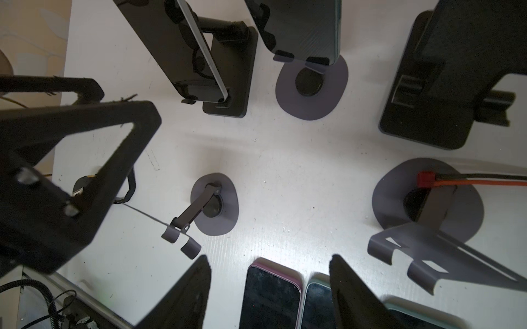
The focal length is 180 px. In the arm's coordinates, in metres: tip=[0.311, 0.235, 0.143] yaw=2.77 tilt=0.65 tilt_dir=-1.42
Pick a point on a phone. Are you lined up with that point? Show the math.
Phone: pixel (273, 290)
Where the gripper would land if lowered vertically: (308, 214)
Offset right in the image: about -0.042 m
Offset up in the image: about -0.085 m
Image right, in the arm's axes = (cos(yaw), sin(yaw)) = (cos(2.77), sin(2.77)) = (-0.932, 0.363)
Image up, in the arm's axes = (-sin(yaw), cos(yaw)) = (-0.363, -0.932)
Move = offset right * image right + offset up * image up = -0.042 * (-0.932, 0.363) + (-0.085) * (-0.363, -0.932) = (0.070, 0.064) m
Goal = tip + move = (0.311, 0.235) + (0.070, 0.064) = (0.381, 0.299) m
Length of the move = sqrt(0.070^2 + 0.064^2) = 0.095 m
Lined up (within 0.02 m)? 0.095 >= 0.02, so no
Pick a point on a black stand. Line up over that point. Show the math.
Black stand: pixel (453, 66)
Where the gripper would land if lowered vertically: (308, 214)
Offset right in the image: about 0.109 m
Offset up in the image: about 0.110 m
Image right, in the arm's axes = (cos(yaw), sin(yaw)) = (cos(2.77), sin(2.77)) = (-0.932, 0.363)
Image up, in the arm's axes = (-sin(yaw), cos(yaw)) = (-0.363, -0.932)
Move = offset right * image right + offset up * image up = 0.109 * (-0.932, 0.363) + 0.110 * (-0.363, -0.932) = (-0.142, -0.063) m
Goal = tip + move = (0.311, 0.235) + (-0.142, -0.063) = (0.169, 0.172) m
Length of the move = sqrt((-0.142)^2 + (-0.063)^2) = 0.155 m
Lined up before moving (within 0.02 m)? 0.155 >= 0.02, so no
